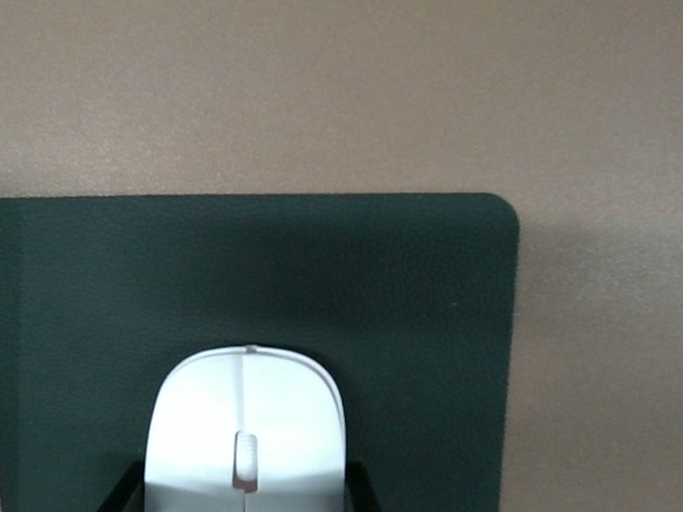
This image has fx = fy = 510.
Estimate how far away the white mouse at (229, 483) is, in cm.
14.2
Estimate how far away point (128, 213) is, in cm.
15.0
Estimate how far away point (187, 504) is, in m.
0.140
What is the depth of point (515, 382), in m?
0.157
